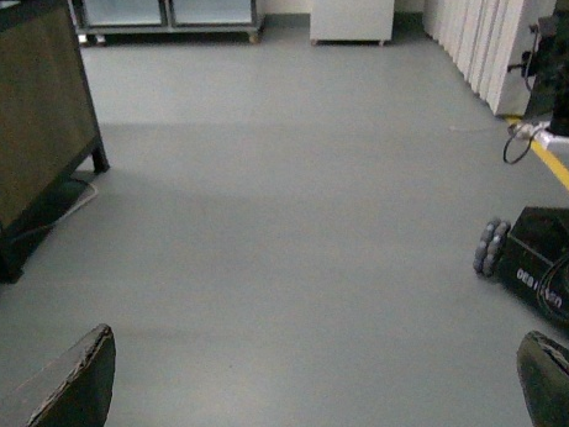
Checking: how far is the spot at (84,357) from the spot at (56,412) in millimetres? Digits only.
12
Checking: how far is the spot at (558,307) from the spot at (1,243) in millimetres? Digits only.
1237
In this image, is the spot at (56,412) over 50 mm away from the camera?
Yes
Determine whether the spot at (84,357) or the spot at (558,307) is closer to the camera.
spot at (84,357)
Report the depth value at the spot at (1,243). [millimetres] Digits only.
1168
